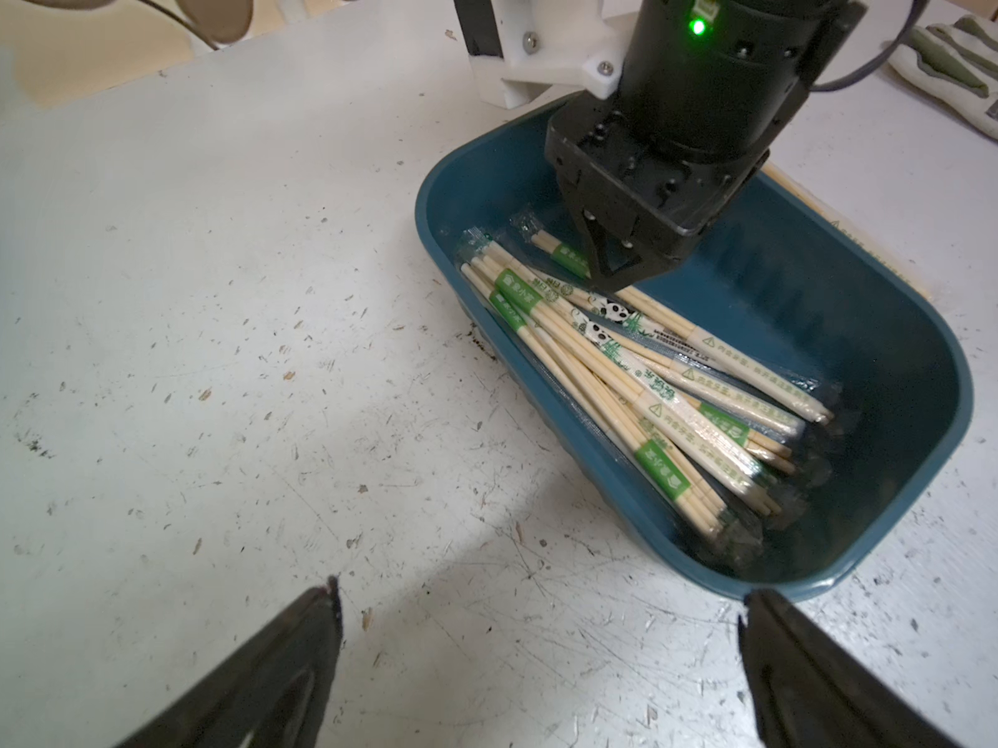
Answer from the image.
Along the gripper's pointing direction, how far is the fingertip plane from the dark teal storage box located at (821, 313)? Roughly 154 mm ahead of the tips.
Gripper-to-dark teal storage box located at (821, 313) alignment offset, please. Roughly 151 mm to the right and 11 mm up.
